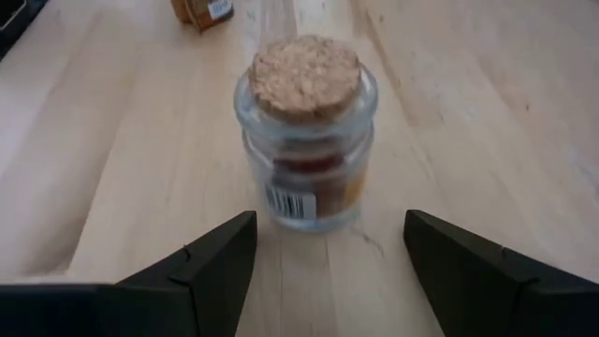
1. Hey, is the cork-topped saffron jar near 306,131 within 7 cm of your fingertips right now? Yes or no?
Yes
